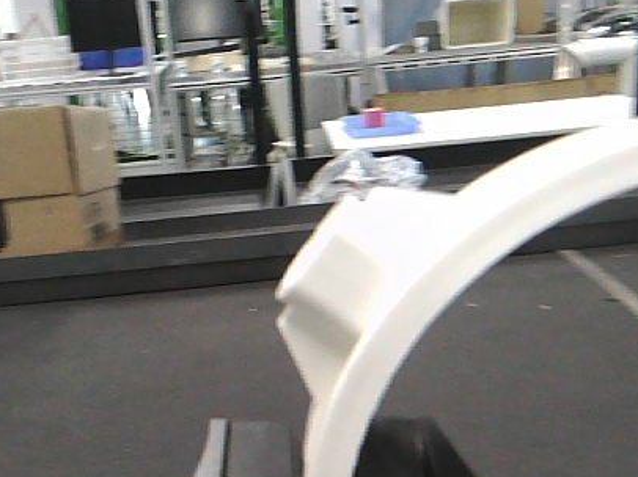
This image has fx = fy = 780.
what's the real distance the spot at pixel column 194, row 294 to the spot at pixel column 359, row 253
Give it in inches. Just about 41.7 inches.
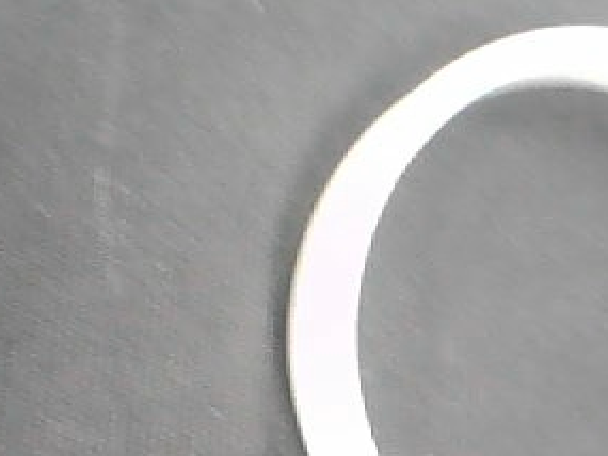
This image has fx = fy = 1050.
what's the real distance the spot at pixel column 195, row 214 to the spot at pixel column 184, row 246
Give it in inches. Just about 0.3 inches.
